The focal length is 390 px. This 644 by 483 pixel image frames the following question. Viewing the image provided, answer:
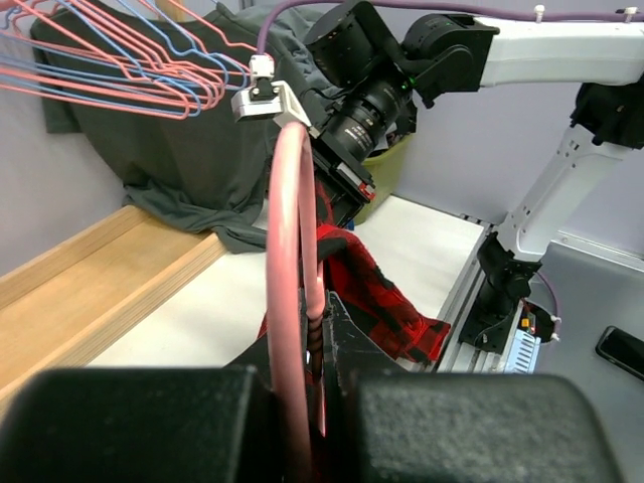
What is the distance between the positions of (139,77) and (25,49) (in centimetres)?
25.7

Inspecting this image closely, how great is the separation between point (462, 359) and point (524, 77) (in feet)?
1.37

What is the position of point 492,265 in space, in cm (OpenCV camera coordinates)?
(26.5, 3.1, 61.3)

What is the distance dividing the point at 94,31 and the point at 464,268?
73.8cm

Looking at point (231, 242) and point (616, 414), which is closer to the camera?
point (616, 414)

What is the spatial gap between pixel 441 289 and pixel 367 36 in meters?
0.50

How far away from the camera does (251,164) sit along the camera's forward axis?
28.50 inches

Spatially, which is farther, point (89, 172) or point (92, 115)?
point (89, 172)

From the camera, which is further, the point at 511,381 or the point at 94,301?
the point at 94,301

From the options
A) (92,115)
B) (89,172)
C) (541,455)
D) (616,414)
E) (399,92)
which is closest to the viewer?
(541,455)

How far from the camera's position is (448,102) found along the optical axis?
0.84 m

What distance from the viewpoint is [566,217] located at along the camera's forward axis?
535 millimetres

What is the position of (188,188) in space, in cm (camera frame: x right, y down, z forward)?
(-28.3, -11.9, 82.3)

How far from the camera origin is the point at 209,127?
68.5 centimetres

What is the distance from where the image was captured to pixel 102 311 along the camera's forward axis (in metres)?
0.68

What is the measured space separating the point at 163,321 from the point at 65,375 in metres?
0.69

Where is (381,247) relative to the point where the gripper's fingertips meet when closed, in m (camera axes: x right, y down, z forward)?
(0.123, -0.015, 0.669)

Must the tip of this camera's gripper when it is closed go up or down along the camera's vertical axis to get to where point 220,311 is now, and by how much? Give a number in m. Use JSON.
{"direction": "down", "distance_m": 0.097}

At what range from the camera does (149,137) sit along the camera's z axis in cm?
72.9

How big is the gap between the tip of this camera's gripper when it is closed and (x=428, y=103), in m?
0.30

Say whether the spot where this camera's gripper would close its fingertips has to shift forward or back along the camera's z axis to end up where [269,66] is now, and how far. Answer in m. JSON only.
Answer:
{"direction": "forward", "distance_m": 0.212}

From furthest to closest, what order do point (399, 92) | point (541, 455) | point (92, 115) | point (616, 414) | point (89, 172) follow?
1. point (89, 172)
2. point (92, 115)
3. point (616, 414)
4. point (399, 92)
5. point (541, 455)

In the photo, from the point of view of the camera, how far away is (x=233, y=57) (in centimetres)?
57.6

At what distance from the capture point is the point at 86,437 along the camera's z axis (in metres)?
0.03

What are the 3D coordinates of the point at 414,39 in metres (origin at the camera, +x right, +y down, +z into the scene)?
(0.086, -0.196, 0.371)

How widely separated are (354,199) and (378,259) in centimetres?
42.0

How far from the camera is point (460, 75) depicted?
0.36 m
